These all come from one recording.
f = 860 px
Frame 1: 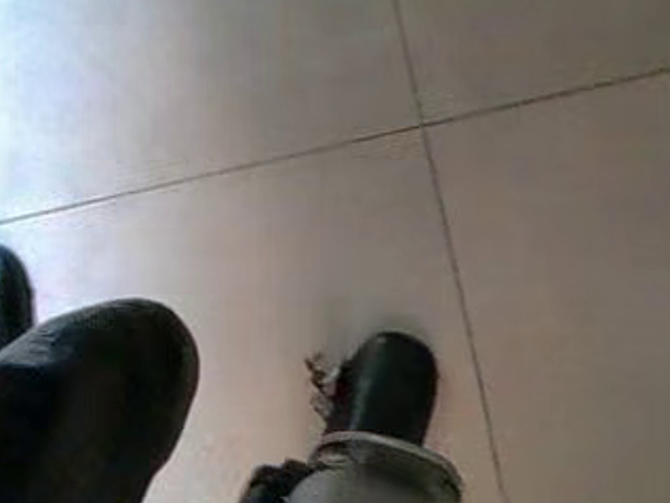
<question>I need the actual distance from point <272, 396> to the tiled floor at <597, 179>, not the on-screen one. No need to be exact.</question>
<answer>about 29cm</answer>
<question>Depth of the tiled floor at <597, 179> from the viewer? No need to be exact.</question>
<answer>about 61cm</answer>
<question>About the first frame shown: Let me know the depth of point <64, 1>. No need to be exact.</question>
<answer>about 65cm</answer>
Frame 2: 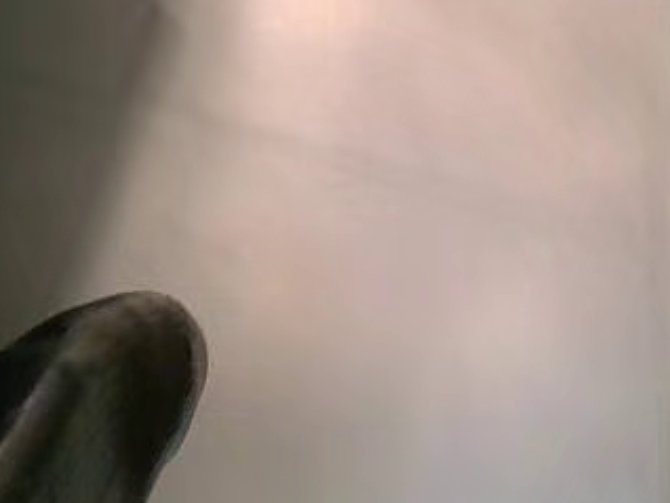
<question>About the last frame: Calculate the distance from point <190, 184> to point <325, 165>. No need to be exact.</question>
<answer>about 14cm</answer>
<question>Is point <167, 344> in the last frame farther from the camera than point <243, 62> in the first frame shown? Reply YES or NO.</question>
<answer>NO</answer>
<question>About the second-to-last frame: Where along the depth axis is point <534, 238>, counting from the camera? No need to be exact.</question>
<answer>about 62cm</answer>
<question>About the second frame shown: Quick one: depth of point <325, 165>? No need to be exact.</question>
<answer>about 91cm</answer>
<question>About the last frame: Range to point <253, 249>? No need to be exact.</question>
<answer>about 85cm</answer>
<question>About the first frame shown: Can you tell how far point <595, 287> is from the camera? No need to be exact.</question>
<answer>about 61cm</answer>
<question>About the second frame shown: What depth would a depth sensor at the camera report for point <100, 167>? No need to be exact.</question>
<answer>about 85cm</answer>
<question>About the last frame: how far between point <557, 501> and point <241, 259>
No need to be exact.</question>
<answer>about 39cm</answer>
